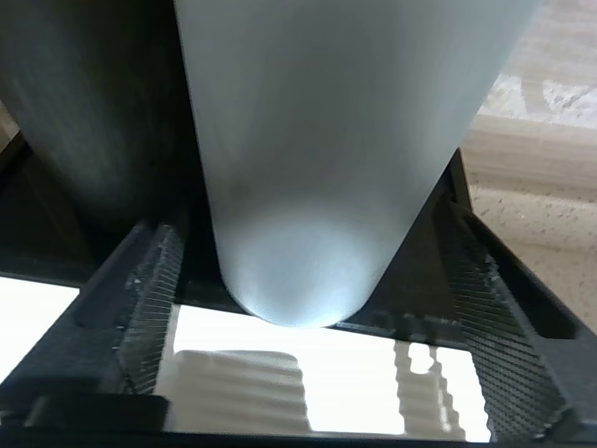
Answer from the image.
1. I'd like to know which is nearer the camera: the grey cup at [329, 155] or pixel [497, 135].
grey cup at [329, 155]
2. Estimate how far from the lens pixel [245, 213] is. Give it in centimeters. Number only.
9.9
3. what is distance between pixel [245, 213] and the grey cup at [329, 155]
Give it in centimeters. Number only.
3.1
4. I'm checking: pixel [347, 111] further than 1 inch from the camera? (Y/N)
Y
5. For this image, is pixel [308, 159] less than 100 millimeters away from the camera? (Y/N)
Y
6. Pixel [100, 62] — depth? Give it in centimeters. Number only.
10.2
